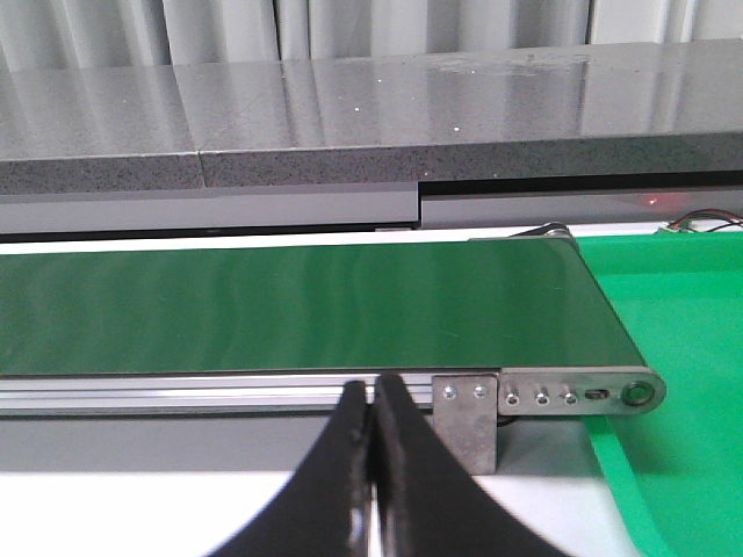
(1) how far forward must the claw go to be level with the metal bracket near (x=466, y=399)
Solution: Approx. 6.2 in.
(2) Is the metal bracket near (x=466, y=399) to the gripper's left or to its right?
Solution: My answer: right.
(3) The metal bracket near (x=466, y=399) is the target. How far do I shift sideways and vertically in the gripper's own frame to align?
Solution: Move 1.9 in to the right and 3.9 in down.
